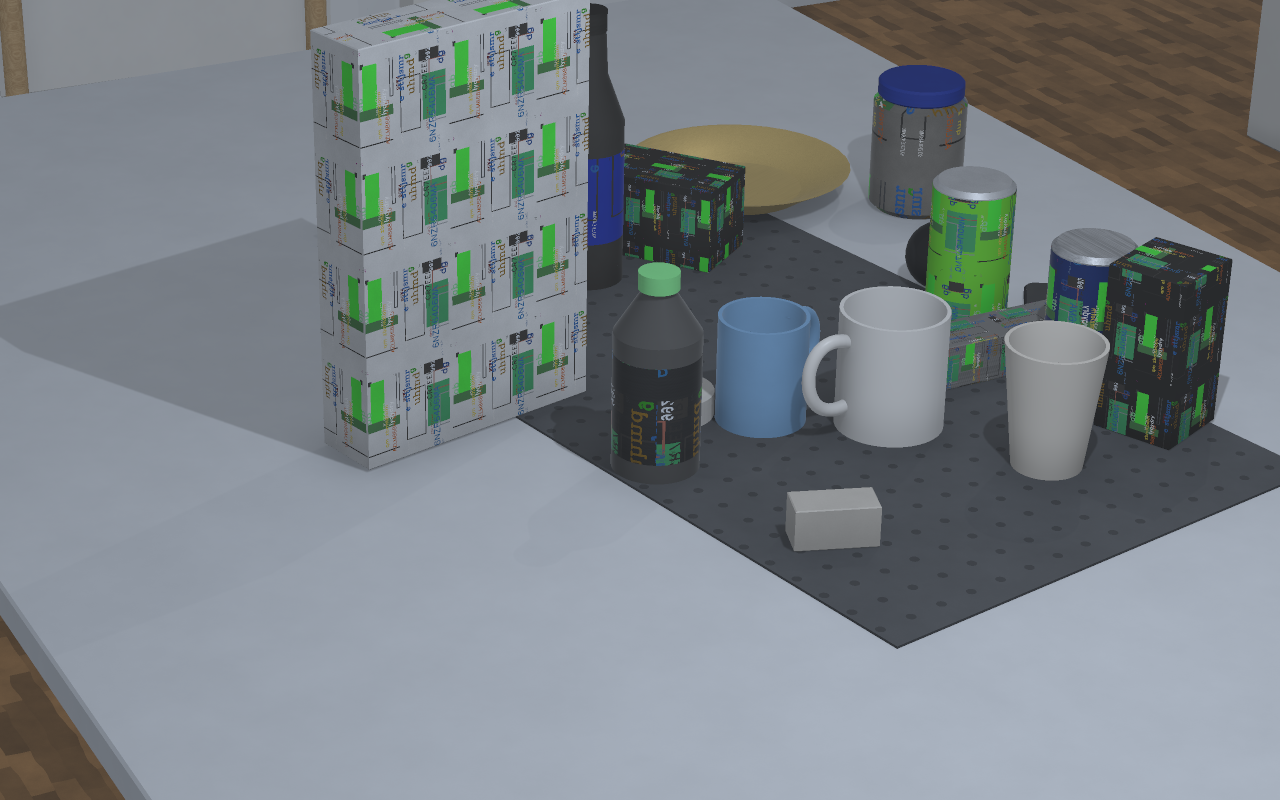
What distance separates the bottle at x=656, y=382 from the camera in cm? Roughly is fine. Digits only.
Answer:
199
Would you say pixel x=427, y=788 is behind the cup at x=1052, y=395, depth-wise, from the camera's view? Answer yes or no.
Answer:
No.
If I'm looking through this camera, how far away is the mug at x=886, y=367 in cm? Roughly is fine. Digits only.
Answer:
206
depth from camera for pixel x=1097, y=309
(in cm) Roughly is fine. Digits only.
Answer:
211
